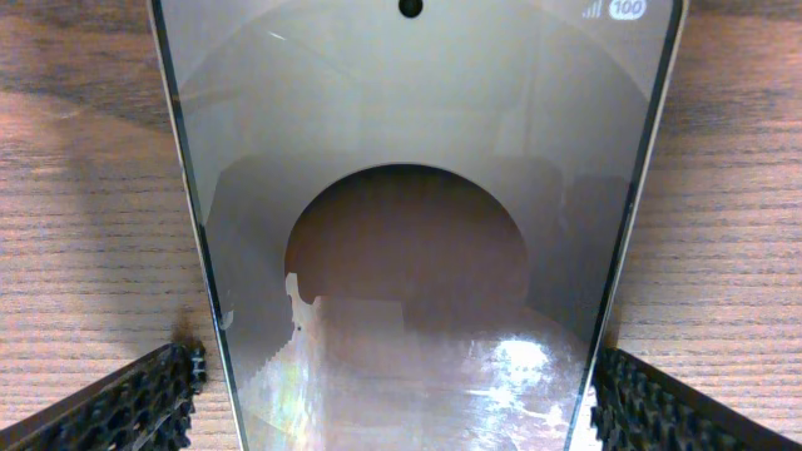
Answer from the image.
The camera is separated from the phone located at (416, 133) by 68 mm.
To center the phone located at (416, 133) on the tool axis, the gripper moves 3 mm to the right and 56 mm up.
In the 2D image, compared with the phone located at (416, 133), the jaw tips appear lower.
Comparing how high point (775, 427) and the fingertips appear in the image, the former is lower.
